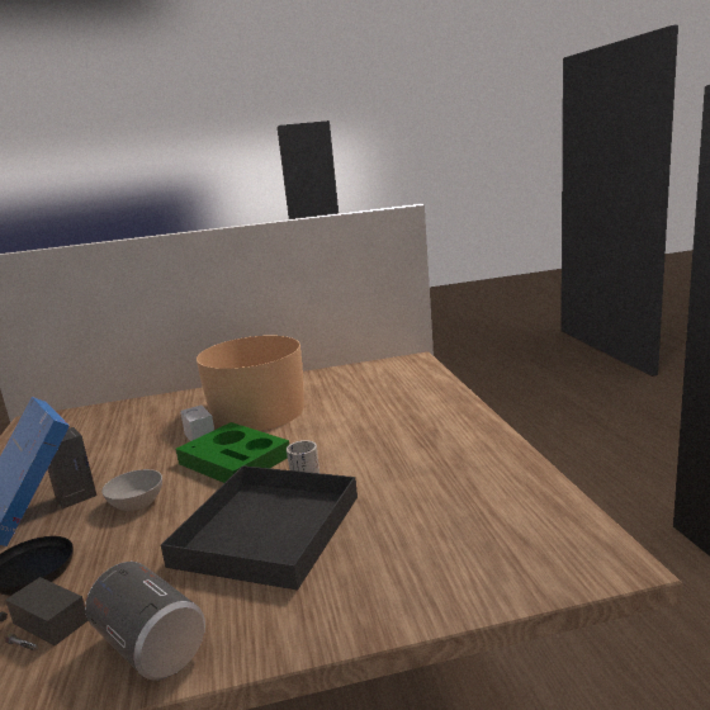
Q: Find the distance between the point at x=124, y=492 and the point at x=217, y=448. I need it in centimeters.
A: 15.0
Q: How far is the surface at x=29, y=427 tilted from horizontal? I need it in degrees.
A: 51
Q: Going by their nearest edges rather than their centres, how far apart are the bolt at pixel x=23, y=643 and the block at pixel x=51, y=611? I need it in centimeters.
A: 1.0
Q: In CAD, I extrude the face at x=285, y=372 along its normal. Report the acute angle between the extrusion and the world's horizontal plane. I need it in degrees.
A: 2
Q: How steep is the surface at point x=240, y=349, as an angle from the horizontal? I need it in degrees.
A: 89
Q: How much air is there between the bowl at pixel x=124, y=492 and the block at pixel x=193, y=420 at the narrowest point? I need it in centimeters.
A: 13.7
